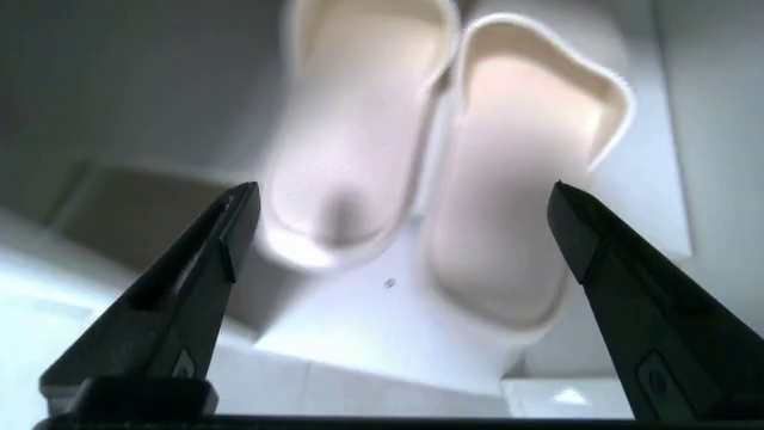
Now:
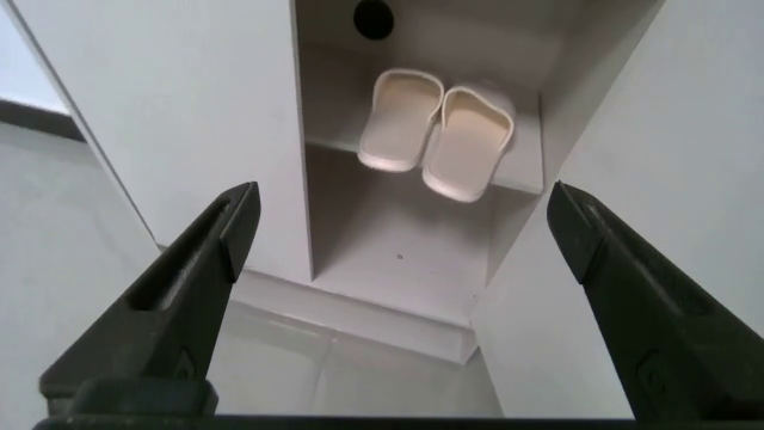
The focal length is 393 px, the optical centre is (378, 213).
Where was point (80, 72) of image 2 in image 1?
out of view
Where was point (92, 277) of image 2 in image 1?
out of view
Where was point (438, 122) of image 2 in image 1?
[445, 93]
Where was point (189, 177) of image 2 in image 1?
out of view
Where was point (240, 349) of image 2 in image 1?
hidden
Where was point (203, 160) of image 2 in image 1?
out of view
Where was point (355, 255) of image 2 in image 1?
[318, 290]
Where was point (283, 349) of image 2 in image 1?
[243, 393]
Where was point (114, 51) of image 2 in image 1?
out of view
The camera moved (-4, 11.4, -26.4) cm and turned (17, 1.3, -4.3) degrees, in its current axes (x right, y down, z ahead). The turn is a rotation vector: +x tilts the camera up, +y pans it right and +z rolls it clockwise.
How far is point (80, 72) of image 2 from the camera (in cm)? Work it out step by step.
Match in image 1: out of view, so can't triangulate
Estimated depth ≈ 37.6 cm
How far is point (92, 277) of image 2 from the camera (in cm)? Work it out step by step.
Match in image 1: out of view, so can't triangulate
Estimated depth ≈ 71.7 cm
